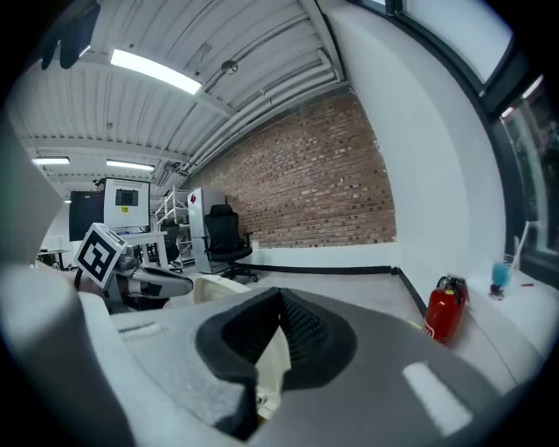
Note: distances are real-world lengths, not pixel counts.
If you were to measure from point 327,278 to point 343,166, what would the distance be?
4.579ft

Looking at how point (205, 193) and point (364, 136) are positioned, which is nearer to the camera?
point (364, 136)

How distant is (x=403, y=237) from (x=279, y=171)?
5.830 feet

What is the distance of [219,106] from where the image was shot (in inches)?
65.56

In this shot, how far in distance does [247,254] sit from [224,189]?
1.70 meters

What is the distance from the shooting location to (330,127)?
4.910ft

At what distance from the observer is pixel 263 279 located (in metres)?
1.74

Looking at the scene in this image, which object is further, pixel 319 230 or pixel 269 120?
pixel 269 120

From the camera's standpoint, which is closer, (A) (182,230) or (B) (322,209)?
(B) (322,209)

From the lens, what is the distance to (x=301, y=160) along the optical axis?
1.74 m

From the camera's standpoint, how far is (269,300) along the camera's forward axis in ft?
0.31

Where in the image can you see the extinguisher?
(440, 310)

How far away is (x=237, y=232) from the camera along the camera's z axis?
198.6cm

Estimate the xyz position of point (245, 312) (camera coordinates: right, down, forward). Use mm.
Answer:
(-22, 57, 71)

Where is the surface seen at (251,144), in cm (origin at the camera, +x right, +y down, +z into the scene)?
(-55.2, -145.8, 221.4)

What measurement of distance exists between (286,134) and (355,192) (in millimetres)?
1365

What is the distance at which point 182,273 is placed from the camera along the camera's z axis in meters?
2.18

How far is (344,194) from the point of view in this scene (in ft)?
4.88
